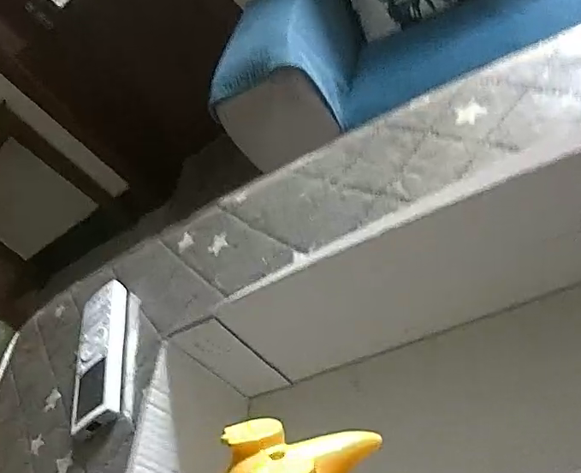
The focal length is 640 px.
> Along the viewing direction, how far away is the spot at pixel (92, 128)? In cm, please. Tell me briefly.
Somewhere near 231.3 centimeters.
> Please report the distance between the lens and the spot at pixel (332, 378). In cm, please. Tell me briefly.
Somewhere near 30.8 centimeters.
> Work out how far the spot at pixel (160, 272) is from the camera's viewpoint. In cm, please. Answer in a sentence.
The camera is 53.5 centimeters from the spot at pixel (160, 272).
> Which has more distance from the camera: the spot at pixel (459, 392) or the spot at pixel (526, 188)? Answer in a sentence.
The spot at pixel (459, 392) sits farther back.
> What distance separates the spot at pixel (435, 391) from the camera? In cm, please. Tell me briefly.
26.6 centimeters or so.
